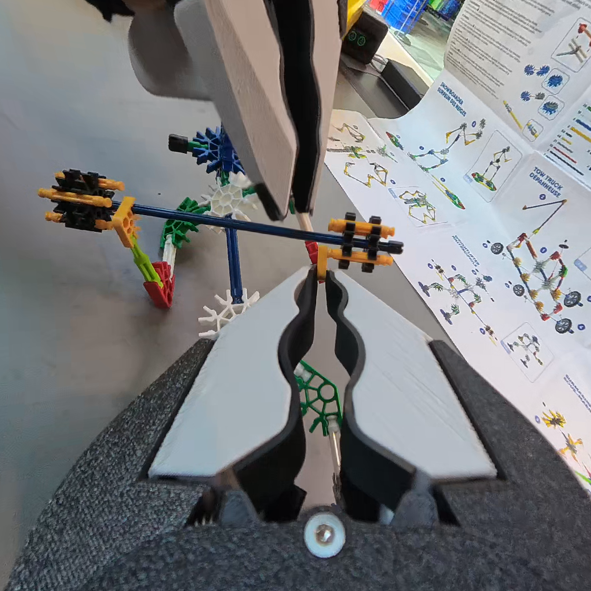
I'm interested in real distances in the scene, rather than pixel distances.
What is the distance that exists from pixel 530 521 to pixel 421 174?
44.7 cm

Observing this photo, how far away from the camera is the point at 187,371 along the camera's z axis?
0.286 feet

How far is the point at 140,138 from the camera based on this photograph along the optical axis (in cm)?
25.8

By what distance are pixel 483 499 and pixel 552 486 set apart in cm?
1.3

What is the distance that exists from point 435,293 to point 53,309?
10.89 inches

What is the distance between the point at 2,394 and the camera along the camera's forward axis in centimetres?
14.4

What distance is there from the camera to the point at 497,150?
406mm

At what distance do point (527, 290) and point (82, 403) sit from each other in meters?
0.42

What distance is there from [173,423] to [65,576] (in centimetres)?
2.7

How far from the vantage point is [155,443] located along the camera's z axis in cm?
7.1

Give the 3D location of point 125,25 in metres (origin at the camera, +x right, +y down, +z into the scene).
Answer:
(-0.144, -0.232, 0.328)

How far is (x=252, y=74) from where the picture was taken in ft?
0.34

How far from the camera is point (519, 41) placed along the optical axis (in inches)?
14.18

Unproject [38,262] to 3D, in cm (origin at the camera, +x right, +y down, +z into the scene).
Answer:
(-12.0, -1.5, 17.9)

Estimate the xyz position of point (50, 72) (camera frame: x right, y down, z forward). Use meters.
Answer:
(-0.160, -0.147, 0.256)

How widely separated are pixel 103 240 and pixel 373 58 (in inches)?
23.46

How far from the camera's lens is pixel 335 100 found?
1.488 ft

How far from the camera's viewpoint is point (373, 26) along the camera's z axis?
1.798 ft
